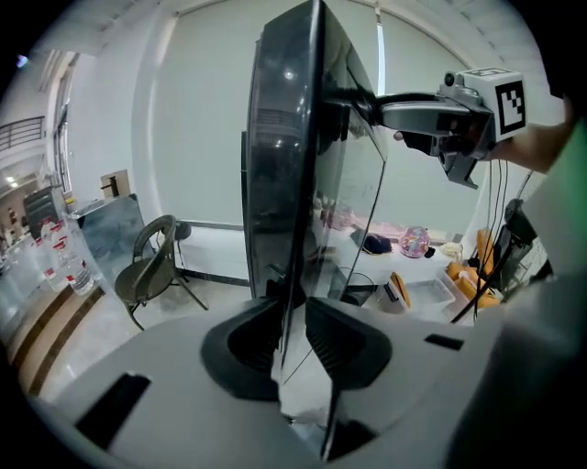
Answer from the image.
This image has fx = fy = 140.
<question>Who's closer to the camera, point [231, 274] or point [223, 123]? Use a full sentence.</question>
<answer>Looking at point [231, 274] and point [223, 123], the camera sits closer to point [223, 123].</answer>
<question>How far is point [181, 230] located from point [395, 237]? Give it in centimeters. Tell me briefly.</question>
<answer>The straight-line distance between point [181, 230] and point [395, 237] is 181.7 centimetres.</answer>
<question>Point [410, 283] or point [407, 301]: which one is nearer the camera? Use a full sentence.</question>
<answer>Between point [410, 283] and point [407, 301], the lens is nearest to point [407, 301].</answer>
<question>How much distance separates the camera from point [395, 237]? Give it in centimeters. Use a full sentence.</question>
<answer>The distance between the camera and point [395, 237] comes out to 107.4 centimetres.</answer>
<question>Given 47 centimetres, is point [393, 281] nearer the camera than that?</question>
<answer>No.</answer>
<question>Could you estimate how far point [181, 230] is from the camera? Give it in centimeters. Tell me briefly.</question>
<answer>By my estimate, point [181, 230] is 92.2 centimetres from the camera.</answer>
